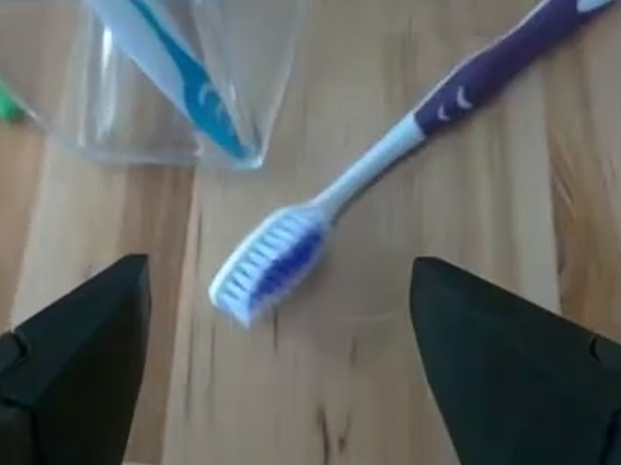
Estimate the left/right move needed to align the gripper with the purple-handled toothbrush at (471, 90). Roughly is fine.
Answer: Right: 0.05 m.
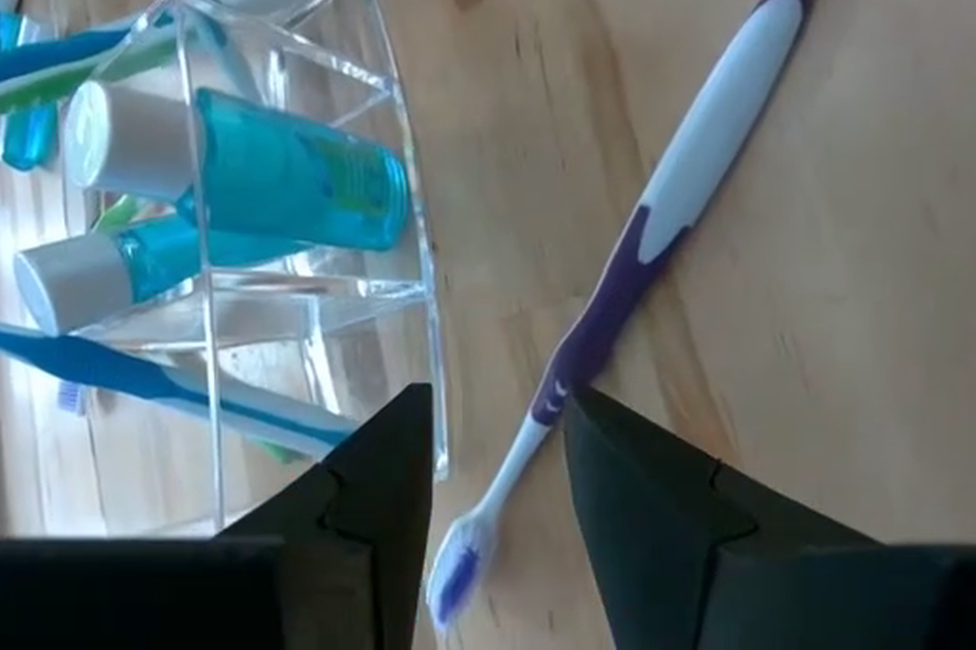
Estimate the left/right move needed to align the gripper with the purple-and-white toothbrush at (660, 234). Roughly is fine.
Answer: Right: 0.04 m.
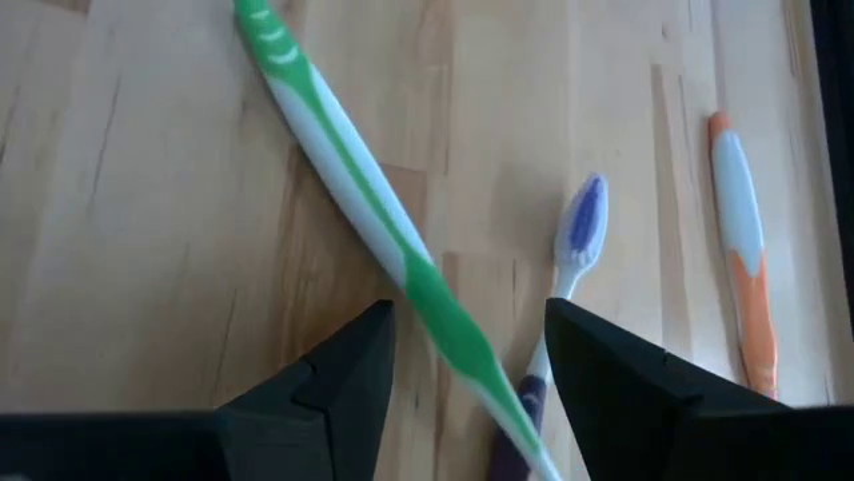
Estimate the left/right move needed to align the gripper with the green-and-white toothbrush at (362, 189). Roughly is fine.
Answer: Left: 0.03 m.
